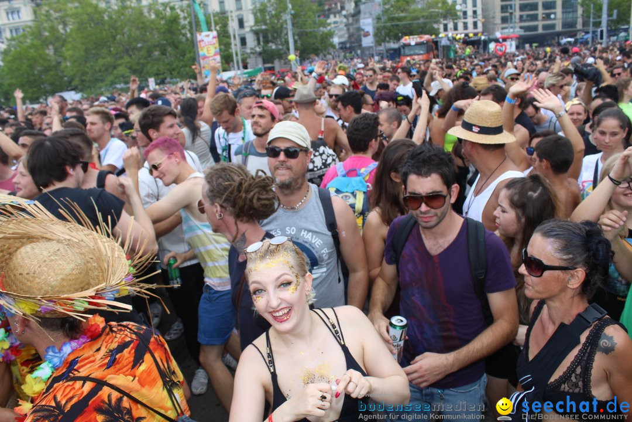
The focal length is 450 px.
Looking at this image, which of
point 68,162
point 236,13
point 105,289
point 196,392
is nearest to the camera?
point 105,289

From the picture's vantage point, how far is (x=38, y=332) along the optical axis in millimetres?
2061

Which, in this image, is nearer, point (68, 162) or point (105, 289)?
point (105, 289)

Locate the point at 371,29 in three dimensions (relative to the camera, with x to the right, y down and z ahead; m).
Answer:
(9.32, -30.21, 74.62)

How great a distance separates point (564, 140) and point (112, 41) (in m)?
46.5

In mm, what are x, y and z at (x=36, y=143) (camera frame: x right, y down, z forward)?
(-2047, -491, 3277)

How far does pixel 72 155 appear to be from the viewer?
331 centimetres

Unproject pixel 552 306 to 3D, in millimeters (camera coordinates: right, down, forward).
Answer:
(1146, 462, 2172)

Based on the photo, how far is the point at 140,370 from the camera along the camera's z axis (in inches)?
78.8

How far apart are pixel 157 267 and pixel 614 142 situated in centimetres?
446

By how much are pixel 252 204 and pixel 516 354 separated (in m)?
1.90

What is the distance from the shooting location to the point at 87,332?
205 centimetres

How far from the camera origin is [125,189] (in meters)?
3.51

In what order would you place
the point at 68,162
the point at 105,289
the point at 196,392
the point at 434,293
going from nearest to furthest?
the point at 105,289 < the point at 434,293 < the point at 68,162 < the point at 196,392

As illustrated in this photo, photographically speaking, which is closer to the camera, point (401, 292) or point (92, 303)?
point (92, 303)

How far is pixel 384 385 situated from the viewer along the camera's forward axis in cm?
195

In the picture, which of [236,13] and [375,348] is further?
[236,13]

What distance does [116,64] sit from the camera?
4028cm

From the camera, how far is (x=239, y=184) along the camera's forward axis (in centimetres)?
264

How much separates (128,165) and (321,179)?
223 cm

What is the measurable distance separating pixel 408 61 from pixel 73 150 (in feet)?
122

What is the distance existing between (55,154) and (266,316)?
2235 millimetres

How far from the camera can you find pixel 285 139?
3227 mm
